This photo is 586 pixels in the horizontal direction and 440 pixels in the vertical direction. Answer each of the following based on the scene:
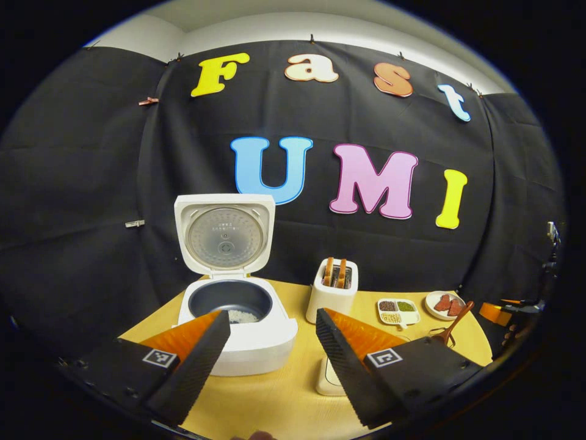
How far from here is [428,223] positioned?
0.686 meters

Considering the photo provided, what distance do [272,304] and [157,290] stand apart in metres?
0.800

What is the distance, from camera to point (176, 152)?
722 millimetres

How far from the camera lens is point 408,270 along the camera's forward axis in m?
0.719

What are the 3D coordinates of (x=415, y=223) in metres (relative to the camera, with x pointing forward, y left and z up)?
(0.696, -0.512, -0.011)

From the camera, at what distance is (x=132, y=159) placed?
65.1 cm

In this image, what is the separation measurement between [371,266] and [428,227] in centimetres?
31.9

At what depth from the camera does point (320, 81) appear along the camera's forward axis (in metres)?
0.646

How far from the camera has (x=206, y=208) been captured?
42.6cm

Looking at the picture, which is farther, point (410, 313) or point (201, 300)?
point (410, 313)

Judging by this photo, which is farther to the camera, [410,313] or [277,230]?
[277,230]

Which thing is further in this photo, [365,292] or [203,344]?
[365,292]

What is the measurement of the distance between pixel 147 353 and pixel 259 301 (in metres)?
0.425

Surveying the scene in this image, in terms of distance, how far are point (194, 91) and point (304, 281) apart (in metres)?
1.154

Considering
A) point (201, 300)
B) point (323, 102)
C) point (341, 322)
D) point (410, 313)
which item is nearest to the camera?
point (341, 322)

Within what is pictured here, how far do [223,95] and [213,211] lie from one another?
27.24 inches

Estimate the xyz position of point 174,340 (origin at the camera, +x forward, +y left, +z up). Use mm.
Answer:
(79, 68, -82)

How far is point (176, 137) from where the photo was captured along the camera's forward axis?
2.316 ft

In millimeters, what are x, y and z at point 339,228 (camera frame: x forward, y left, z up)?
(741, -182, -35)

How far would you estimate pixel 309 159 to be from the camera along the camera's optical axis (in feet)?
2.358

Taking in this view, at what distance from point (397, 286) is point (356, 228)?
358 millimetres

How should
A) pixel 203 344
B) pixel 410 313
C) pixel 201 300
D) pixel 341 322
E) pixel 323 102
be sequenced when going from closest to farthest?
1. pixel 203 344
2. pixel 341 322
3. pixel 201 300
4. pixel 410 313
5. pixel 323 102

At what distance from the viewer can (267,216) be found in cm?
47.7
